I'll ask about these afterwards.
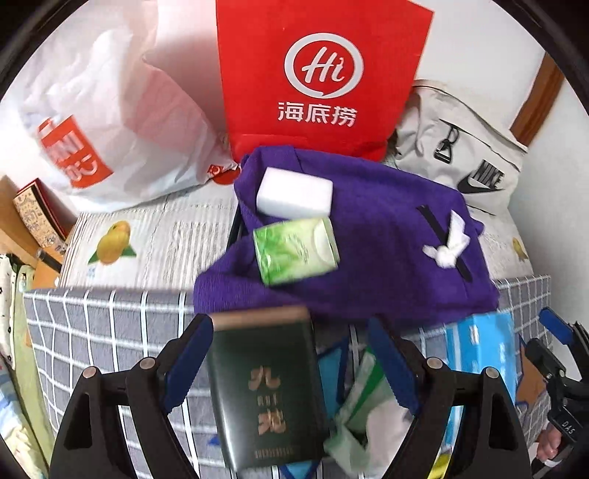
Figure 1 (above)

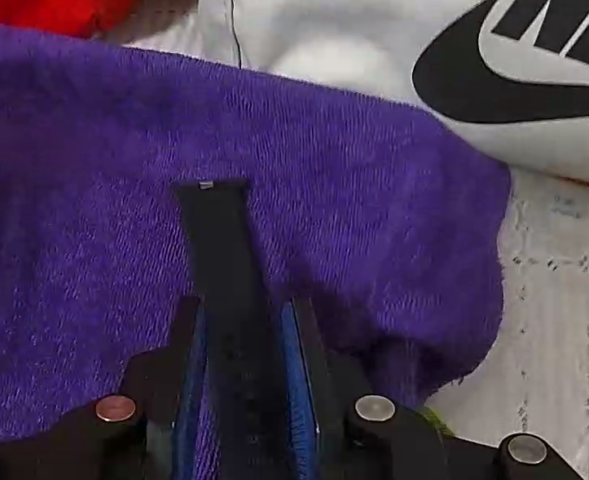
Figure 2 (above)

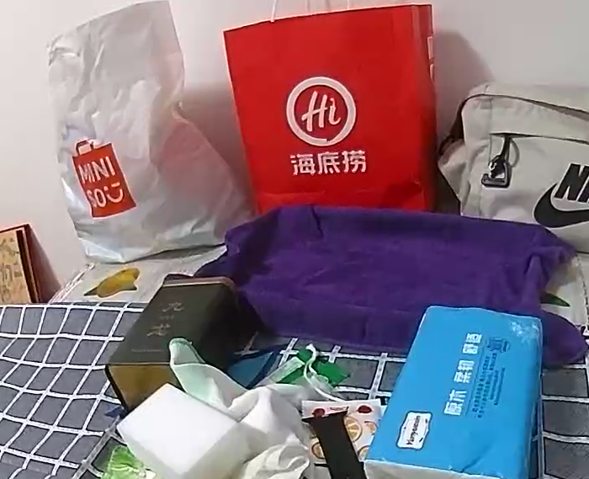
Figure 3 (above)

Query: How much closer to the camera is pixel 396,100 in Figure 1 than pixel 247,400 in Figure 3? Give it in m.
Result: 0.125 metres.
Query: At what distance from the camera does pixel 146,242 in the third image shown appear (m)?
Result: About 0.672 metres.
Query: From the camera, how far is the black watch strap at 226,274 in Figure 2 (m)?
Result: About 0.160 metres.
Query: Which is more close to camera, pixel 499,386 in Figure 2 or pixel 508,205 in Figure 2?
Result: Pixel 499,386 in Figure 2.
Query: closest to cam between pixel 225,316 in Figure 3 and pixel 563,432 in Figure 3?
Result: Pixel 563,432 in Figure 3.
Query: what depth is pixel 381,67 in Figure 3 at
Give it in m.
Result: About 0.557 metres.
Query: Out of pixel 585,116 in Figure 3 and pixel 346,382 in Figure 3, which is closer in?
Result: Pixel 346,382 in Figure 3.
